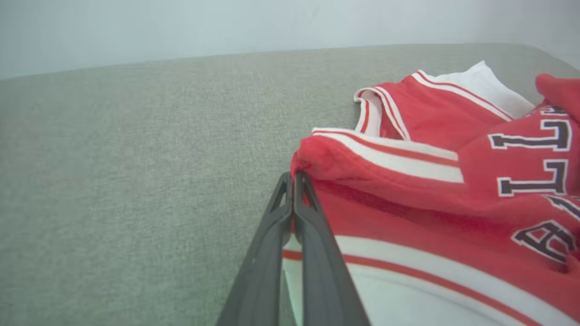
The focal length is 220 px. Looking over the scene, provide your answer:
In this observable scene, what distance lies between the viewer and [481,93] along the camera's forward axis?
0.767 ft

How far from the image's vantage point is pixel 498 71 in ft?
0.995

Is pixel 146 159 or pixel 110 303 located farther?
pixel 146 159

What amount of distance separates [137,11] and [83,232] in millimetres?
382

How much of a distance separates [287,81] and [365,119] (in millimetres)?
98

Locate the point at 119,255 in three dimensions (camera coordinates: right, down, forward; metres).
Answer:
(-0.093, 0.045, 0.117)

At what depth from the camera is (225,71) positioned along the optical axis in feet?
0.800

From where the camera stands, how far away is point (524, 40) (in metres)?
0.569

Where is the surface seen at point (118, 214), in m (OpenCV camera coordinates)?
(-0.104, 0.025, 0.130)

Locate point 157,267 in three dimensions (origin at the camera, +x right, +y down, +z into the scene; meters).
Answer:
(-0.070, 0.051, 0.115)

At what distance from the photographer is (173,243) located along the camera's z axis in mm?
123

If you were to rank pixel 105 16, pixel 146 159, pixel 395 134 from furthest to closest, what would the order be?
pixel 105 16
pixel 395 134
pixel 146 159

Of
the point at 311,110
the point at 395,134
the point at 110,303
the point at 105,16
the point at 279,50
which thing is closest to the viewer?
the point at 110,303

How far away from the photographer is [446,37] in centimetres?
50.8

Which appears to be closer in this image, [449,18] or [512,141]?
[512,141]

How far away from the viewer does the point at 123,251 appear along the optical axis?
11.8cm

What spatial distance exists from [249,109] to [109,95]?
13.7 cm

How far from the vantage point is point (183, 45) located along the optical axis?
38.9cm

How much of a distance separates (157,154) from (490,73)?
387 mm

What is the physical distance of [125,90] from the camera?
20.9cm

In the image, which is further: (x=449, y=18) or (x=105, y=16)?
(x=449, y=18)

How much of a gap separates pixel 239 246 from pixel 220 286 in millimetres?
22

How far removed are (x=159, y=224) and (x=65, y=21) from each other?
0.425m
